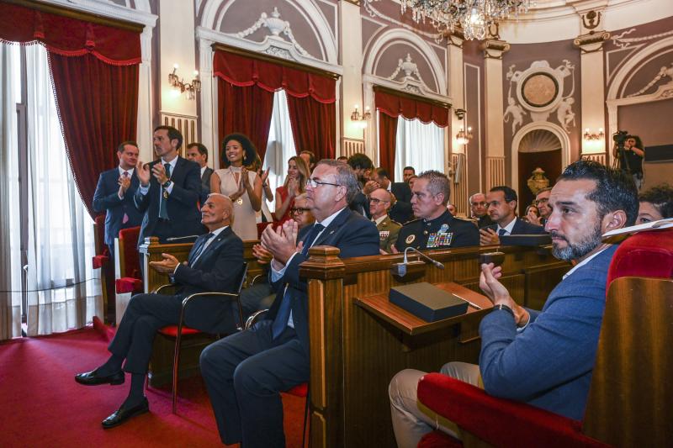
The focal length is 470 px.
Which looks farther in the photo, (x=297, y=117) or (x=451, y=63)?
(x=451, y=63)

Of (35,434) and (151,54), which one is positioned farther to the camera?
(151,54)

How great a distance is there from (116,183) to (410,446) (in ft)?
12.3

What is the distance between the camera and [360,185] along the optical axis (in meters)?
4.57

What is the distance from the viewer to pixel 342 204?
2.39 m

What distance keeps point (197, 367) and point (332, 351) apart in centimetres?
194

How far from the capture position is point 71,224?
4.79 metres

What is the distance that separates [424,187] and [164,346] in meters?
2.10

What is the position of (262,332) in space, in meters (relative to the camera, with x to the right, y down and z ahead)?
(-0.35, 0.52, 2.24)

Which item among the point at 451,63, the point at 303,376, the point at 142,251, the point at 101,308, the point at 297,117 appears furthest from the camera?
the point at 451,63

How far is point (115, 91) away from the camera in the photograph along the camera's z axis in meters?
5.03

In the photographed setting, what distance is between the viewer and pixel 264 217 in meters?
5.50

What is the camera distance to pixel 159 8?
533 cm

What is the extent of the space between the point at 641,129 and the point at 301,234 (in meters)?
9.25

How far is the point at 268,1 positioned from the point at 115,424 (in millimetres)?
5627

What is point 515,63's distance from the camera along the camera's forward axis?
33.0ft

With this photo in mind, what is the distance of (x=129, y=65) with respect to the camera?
16.8ft

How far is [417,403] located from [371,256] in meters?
0.64

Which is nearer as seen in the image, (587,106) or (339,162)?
(339,162)

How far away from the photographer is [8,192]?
14.5 feet

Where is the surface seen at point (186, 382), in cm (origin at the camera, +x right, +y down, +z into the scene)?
(-103, 108, 321)

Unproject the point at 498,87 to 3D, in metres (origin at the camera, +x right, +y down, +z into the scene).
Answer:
(3.46, -2.91, 10.02)

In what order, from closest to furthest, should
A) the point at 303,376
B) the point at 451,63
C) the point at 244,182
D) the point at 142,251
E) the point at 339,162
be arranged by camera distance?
1. the point at 303,376
2. the point at 339,162
3. the point at 142,251
4. the point at 244,182
5. the point at 451,63
